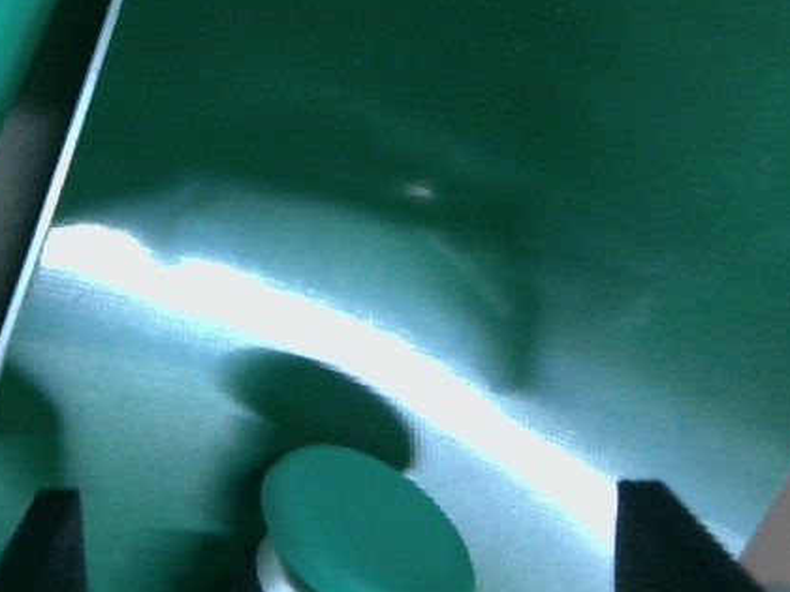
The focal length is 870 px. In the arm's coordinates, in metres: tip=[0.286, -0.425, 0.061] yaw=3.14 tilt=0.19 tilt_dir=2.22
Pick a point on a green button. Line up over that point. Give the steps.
Green button: pixel (356, 532)
Going straight down, the gripper lands at: (342, 504)
Offset right in the picture: about -0.001 m
Offset up in the picture: about 0.005 m (measured in the arm's xy plane; from this camera angle, the point appears below the landing spot)
Picture right, in the arm's axes = (cos(yaw), sin(yaw)) = (cos(3.14), sin(3.14)) = (-1.000, 0.002)
Picture up, in the arm's axes = (-sin(yaw), cos(yaw)) = (-0.002, -1.000)
Move = offset right * picture right + offset up * picture up = -0.001 * (-1.000, 0.002) + 0.005 * (-0.002, -1.000) = (0.001, -0.005) m
New position = tip + move = (0.286, -0.425) + (0.001, -0.005) = (0.287, -0.430) m
Distance to move = sqrt(0.001^2 + (-0.005)^2) = 0.005 m
Lined up to begin with (within 0.02 m)? 0.005 < 0.02, so yes
